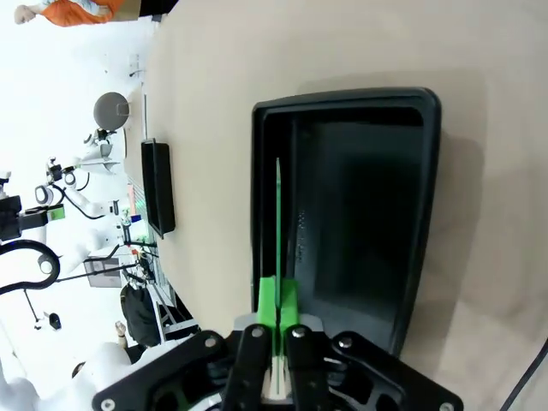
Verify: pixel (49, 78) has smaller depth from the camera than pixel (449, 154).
No.
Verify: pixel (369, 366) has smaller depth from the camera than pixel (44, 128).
Yes.
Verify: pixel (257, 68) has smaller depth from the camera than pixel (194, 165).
Yes.
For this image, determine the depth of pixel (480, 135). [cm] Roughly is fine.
About 11 cm.
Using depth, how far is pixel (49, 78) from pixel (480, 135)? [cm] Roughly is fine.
350 cm or so.
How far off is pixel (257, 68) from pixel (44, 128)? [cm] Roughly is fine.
My estimate is 323 cm.
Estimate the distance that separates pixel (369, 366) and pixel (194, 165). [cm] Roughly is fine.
38 cm
